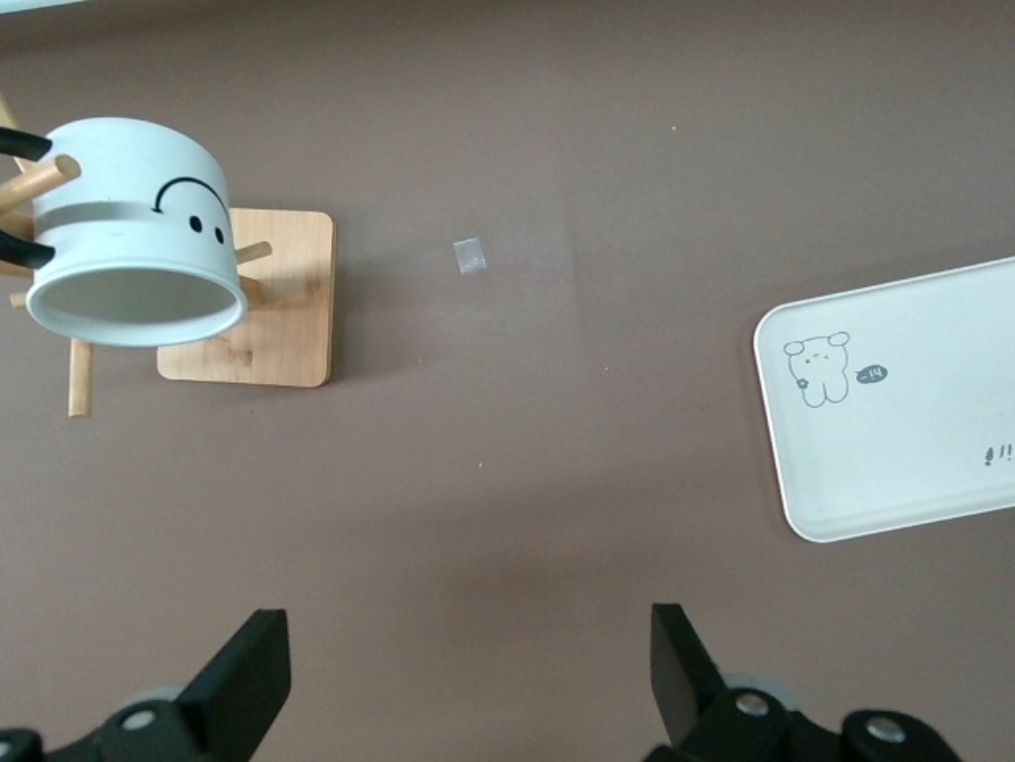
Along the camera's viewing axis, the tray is 55.0 centimetres out.
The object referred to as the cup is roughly 12.1 centimetres long.
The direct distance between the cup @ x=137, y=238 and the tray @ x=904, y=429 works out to 60.1 centimetres.
